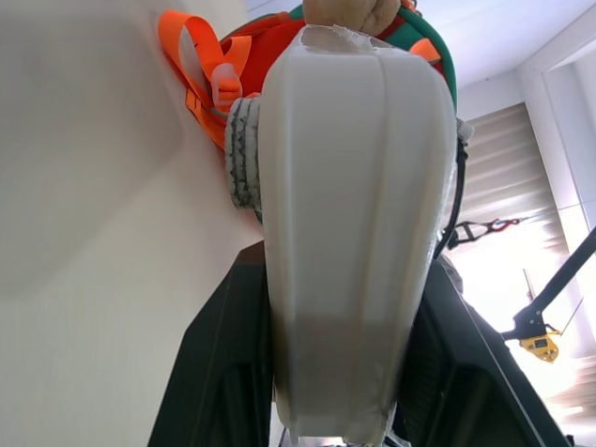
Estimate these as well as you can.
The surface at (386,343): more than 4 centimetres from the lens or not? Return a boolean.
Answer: true
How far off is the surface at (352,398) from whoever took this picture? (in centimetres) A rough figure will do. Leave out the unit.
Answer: 7
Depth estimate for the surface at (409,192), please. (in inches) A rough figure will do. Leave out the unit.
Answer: 2
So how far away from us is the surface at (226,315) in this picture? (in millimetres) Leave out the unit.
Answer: 60
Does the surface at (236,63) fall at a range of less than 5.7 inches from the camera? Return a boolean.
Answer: false
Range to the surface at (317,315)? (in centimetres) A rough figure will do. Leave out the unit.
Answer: 6
